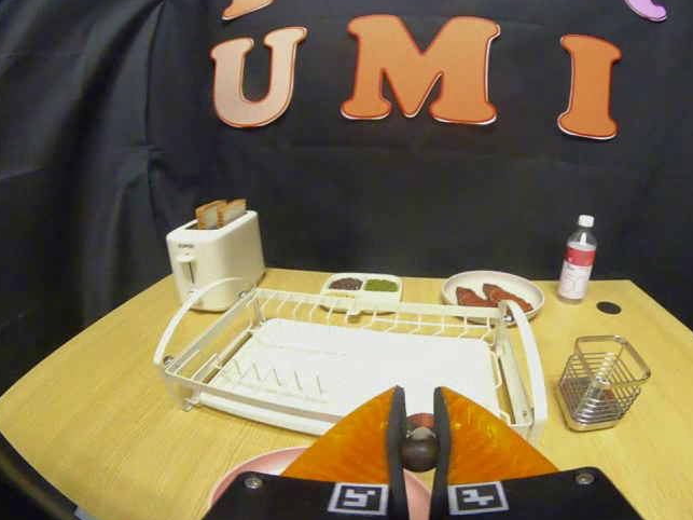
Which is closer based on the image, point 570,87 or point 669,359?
point 669,359

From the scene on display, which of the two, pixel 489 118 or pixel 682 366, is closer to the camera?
pixel 682 366

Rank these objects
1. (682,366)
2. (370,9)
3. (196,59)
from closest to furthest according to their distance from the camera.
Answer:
(682,366) → (370,9) → (196,59)

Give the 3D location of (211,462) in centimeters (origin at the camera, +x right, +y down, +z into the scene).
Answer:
(-15.6, 24.2, 29.5)

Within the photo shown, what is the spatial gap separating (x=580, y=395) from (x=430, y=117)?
2.216 feet

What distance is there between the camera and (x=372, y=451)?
9.4 centimetres

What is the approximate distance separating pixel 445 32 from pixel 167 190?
0.86 metres

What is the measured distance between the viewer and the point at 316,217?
0.85m

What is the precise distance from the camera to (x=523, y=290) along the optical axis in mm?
630

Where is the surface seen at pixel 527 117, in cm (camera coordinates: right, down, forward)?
(38.4, -36.3, 64.0)

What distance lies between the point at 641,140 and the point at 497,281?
1.781ft

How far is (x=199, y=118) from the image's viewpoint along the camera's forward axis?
0.84m

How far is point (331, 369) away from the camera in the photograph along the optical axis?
0.46 meters

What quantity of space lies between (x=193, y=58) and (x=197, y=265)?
717mm

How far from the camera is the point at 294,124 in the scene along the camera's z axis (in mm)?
785

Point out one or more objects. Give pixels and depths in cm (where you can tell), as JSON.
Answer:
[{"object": "cream toaster", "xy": [216, 260], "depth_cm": 57.0}, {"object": "small white two-part dish", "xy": [361, 285], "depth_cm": 69.5}, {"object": "pink plate", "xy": [268, 460], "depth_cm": 26.8}, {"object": "clear bottle", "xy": [578, 259]}, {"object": "spoon", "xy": [419, 447], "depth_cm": 9.7}, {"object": "white dish rack", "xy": [352, 355], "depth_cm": 48.4}]

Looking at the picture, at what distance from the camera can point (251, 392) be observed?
1.334ft

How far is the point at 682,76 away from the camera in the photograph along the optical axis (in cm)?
45.3
